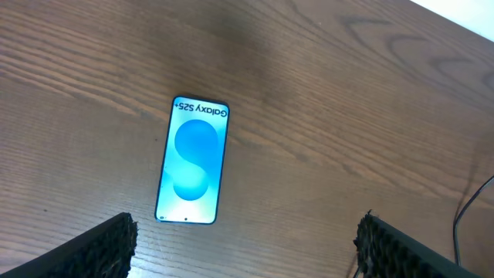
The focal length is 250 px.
What's the lateral misalignment of the phone at (x=187, y=199) relative to the jaws in metres?
Answer:
0.075 m to the left
How far ahead along the tool axis is the phone at (x=187, y=199) from the TCP in metres?
Answer:
0.177 m
